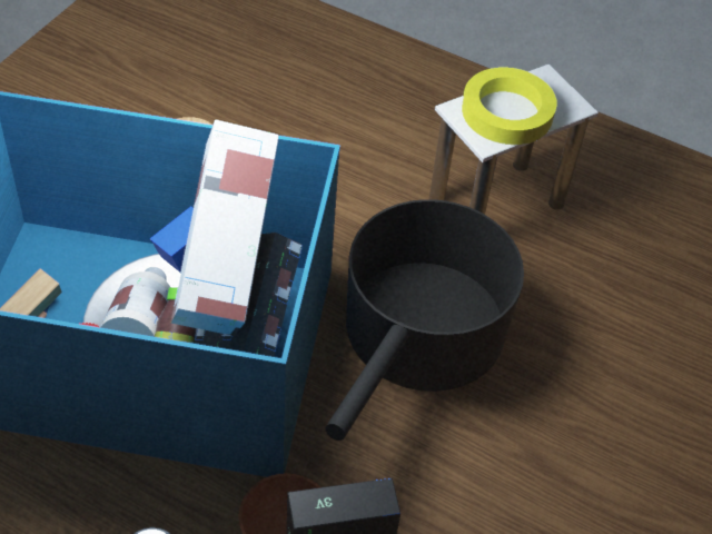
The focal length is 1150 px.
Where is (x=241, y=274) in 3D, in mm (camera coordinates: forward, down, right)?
(1141, 7, -113)

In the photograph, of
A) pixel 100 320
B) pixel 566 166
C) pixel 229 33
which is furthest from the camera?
pixel 229 33

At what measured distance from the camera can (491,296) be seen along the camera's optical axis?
143.0 centimetres

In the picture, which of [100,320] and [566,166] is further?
[566,166]

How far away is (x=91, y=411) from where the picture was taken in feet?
3.96

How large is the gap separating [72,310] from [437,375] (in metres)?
0.44

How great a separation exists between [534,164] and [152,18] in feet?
2.03

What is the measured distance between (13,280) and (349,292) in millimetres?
417

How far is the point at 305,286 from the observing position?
3.773ft

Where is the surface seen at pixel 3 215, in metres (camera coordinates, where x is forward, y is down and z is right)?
(1.388, -0.062, -0.424)

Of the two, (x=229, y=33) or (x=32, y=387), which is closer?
(x=32, y=387)

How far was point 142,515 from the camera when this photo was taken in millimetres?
1216

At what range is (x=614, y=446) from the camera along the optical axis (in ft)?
4.29

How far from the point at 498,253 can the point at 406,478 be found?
29.6cm

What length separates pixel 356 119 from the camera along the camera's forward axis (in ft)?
5.33

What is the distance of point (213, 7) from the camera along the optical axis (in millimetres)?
1767

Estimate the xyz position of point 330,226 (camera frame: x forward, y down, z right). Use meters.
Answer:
(1.332, -0.047, -0.029)

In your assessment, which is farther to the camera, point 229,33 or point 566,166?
point 229,33

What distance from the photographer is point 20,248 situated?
1.44 meters

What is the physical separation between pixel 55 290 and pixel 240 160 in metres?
0.33

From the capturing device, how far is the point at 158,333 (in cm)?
124.4

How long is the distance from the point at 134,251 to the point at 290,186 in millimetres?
242

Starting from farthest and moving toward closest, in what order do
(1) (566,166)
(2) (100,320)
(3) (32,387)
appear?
(1) (566,166)
(2) (100,320)
(3) (32,387)
